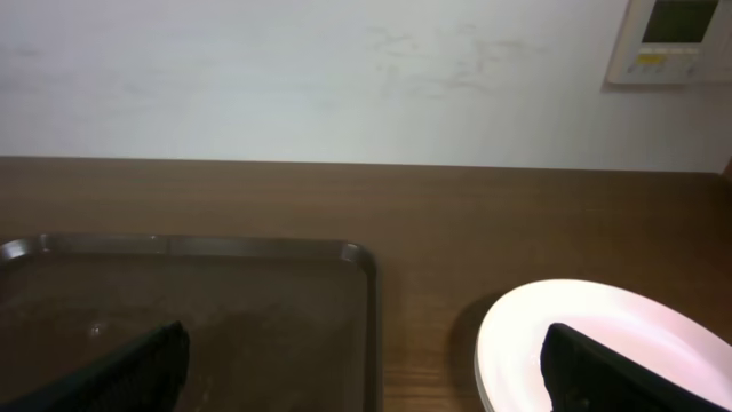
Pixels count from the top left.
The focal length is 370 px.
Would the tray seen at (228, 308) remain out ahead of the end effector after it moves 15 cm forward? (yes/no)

yes

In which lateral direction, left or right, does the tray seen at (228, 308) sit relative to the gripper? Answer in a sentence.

The side of the gripper that the tray seen at (228, 308) is on is the left.

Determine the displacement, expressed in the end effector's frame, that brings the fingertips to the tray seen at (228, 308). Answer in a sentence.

The hand-frame displacement from the fingertips to the tray seen at (228, 308) is 12.3 cm to the left, 15.4 cm down and 19.3 cm forward.

